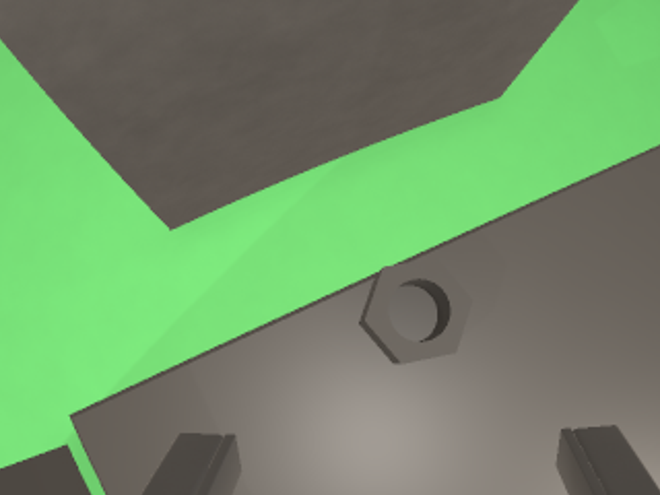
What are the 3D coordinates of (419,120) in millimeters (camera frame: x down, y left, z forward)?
(-234, -162, 989)

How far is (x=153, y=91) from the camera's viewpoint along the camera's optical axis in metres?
0.52

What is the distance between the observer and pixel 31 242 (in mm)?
937

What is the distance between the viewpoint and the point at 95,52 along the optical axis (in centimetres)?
41.7

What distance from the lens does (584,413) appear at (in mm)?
227

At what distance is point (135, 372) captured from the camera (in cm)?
90.6

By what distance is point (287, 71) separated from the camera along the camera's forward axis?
60.7 centimetres

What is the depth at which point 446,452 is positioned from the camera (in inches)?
8.69

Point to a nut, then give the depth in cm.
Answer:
(442, 298), 22.0 cm

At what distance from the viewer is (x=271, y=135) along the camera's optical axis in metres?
0.76
